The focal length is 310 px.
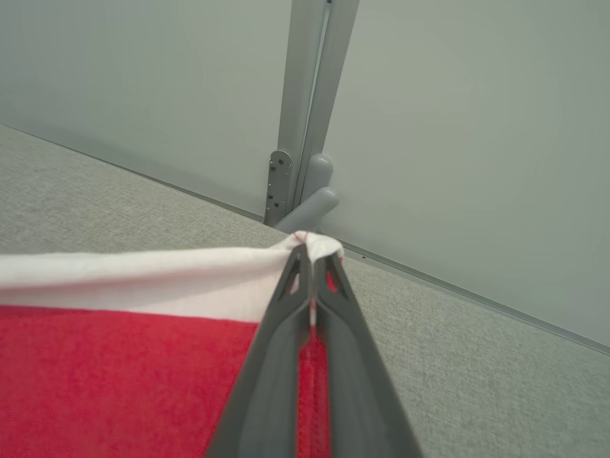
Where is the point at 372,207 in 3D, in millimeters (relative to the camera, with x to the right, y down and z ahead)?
(109, -35, 510)

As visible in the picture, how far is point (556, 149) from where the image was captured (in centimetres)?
37.3

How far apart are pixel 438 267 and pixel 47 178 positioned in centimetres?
54.2

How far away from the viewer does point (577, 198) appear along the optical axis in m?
0.404

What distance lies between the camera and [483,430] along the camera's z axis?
155 mm

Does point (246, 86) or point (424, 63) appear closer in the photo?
point (424, 63)

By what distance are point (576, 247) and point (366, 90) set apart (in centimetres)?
37.7

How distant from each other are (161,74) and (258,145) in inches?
6.78

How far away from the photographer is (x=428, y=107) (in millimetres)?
386

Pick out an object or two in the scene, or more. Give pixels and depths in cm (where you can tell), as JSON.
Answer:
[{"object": "garment", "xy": [85, 362]}, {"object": "grey post", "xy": [302, 108], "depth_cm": 43.4}]

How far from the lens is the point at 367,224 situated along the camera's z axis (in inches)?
21.09

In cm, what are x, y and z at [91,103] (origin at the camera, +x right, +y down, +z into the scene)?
(-36.7, -21.5, 52.2)

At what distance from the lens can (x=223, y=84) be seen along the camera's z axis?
433 mm

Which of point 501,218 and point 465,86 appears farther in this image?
point 501,218

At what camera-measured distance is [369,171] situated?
1.541 ft

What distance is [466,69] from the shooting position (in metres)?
0.347

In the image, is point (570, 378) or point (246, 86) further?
point (246, 86)

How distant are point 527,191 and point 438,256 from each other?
16.6 cm
